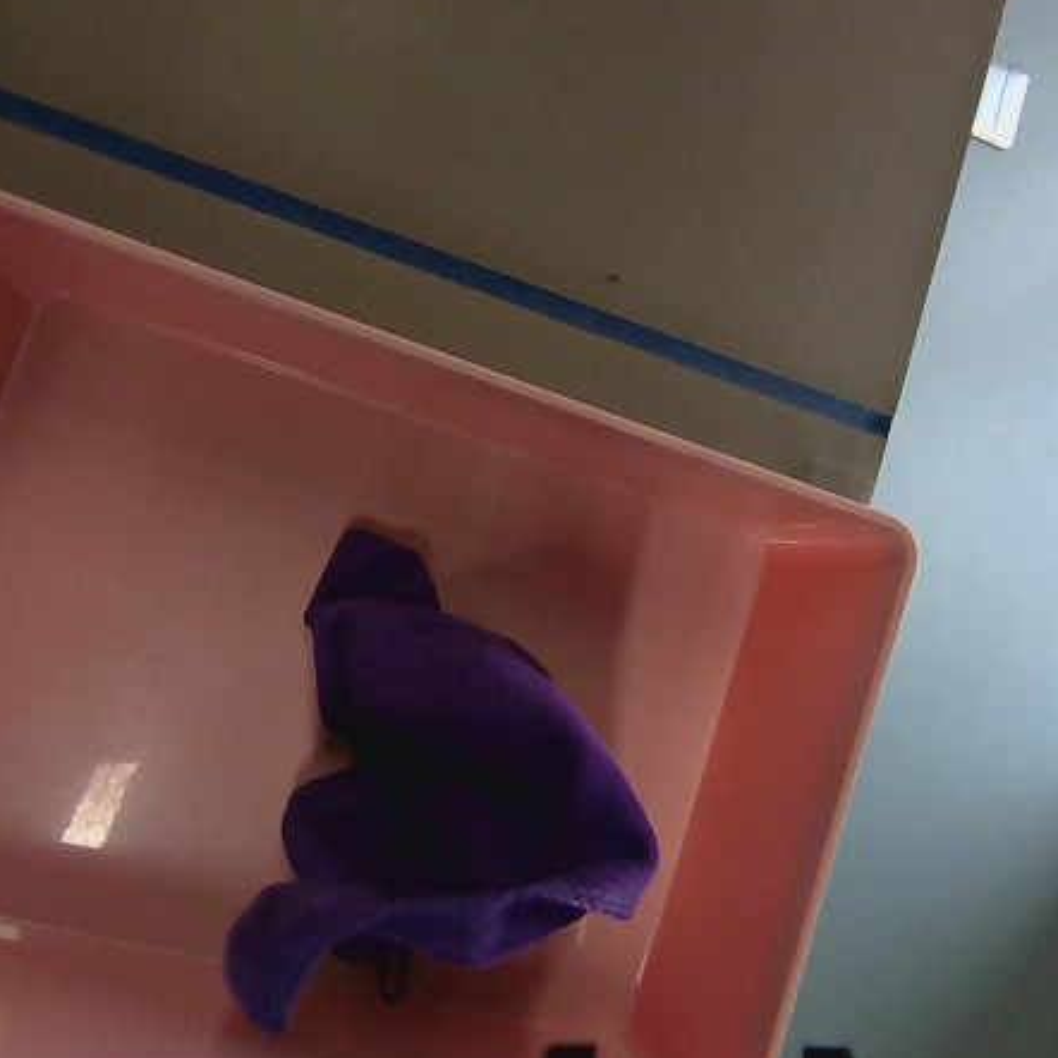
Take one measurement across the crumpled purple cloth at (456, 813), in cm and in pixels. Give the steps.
Physical size ≈ 14.2 cm
Endpoints: (313, 780), (657, 861)
Apparent size = √((657 - 313)² + (861 - 780)²) = 353 px
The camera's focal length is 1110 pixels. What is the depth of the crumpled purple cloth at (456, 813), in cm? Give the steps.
Distance = focal length × physical size / apparent size = 1110 × 14.2 / 353 = 44.7 cm
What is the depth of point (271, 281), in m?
0.424
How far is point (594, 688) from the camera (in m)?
0.458
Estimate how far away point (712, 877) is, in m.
0.443
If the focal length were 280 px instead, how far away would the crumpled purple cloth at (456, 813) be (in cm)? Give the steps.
Distance = focal length × physical size / apparent size = 280 × 14.2 / 353 = 11.3 cm
